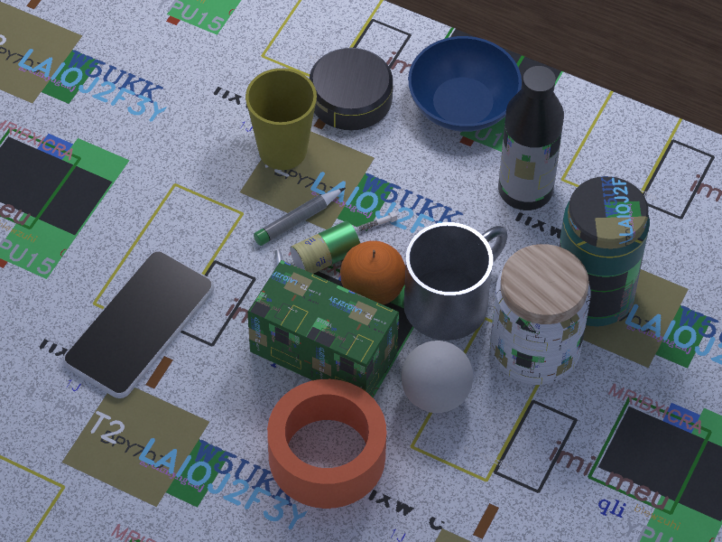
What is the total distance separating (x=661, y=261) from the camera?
218.1cm

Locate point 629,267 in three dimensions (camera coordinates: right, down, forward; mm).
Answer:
(247, -3, 2059)

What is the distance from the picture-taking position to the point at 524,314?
6.592 feet

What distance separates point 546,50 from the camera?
350.0 cm

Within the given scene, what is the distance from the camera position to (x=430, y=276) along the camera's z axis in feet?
7.099

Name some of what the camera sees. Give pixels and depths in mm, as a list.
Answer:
- can (352, 88): 2248 mm
- mug (449, 278): 2163 mm

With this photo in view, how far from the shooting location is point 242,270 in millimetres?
2170

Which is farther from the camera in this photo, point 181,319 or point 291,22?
point 291,22

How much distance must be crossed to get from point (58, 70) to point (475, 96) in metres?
0.429

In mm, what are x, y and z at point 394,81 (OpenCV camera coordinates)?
(35, -194, 2298)

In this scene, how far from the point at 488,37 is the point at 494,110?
1.260 m

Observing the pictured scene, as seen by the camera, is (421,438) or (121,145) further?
(121,145)

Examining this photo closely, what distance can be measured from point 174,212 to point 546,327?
41.3cm

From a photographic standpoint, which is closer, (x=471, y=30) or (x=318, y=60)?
(x=318, y=60)

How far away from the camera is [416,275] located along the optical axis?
7.068ft

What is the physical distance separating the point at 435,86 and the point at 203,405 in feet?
1.422

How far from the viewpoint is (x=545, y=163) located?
2151 millimetres

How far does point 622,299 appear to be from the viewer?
2104mm
